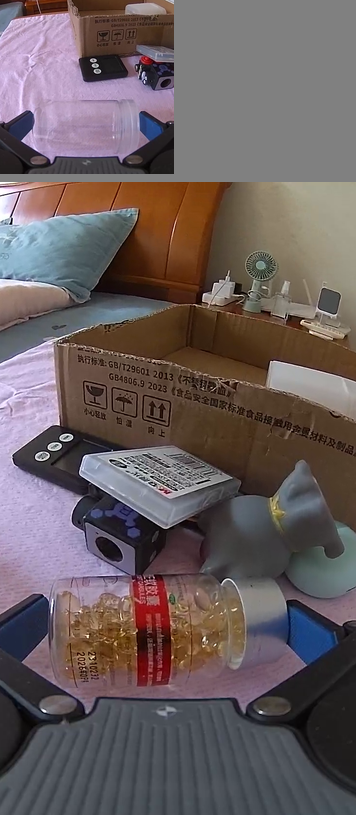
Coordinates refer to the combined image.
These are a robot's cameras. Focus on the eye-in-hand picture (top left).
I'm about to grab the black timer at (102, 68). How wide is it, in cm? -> 6.9 cm
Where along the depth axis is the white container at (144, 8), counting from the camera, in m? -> It's roughly 0.330 m from the lens.
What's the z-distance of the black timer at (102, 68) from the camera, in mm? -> The depth is 244 mm.
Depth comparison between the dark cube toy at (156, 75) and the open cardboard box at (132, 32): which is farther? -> It would be the open cardboard box.
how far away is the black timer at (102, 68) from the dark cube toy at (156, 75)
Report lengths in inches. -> Roughly 3.2 in in a straight line.
